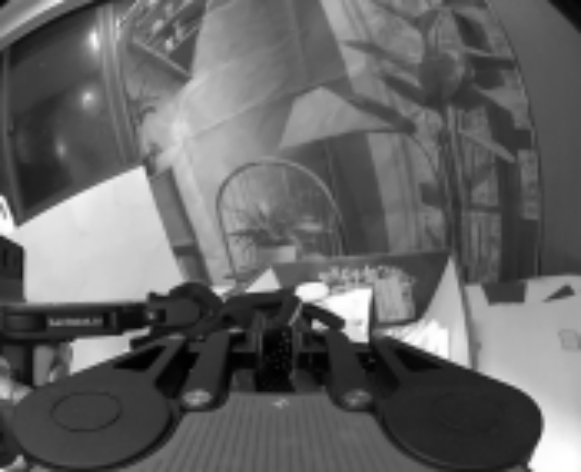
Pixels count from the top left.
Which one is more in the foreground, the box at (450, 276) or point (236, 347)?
Point (236, 347).
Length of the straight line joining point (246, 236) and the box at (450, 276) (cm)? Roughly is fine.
65 centimeters.
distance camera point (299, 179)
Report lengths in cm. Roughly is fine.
69 centimeters.
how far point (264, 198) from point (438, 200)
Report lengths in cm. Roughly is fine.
47 centimeters.
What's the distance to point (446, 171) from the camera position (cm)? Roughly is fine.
49 centimeters.
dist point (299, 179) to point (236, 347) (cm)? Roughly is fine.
64 centimeters.
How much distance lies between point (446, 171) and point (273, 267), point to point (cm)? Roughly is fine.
43 centimeters.
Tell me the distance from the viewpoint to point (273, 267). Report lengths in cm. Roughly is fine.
48 centimeters.
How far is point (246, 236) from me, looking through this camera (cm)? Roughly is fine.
86 centimeters.
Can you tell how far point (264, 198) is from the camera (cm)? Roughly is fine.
76 centimeters.
